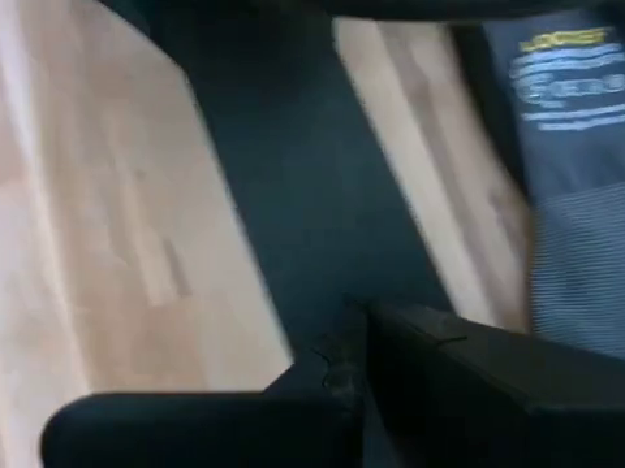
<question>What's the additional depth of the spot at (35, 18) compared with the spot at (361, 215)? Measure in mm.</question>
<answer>The gap is 50 mm.</answer>
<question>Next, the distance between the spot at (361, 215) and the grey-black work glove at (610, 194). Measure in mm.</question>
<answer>Roughly 90 mm.</answer>
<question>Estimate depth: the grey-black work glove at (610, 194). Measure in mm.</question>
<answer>Roughly 148 mm from the viewpoint.</answer>
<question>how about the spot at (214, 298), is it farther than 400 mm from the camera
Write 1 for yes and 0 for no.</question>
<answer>0</answer>
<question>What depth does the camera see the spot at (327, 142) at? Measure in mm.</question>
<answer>It's roughly 171 mm from the lens.</answer>
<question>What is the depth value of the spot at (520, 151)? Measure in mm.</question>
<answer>Somewhere near 158 mm.</answer>
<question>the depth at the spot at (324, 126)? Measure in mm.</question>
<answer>It's roughly 172 mm from the lens.</answer>
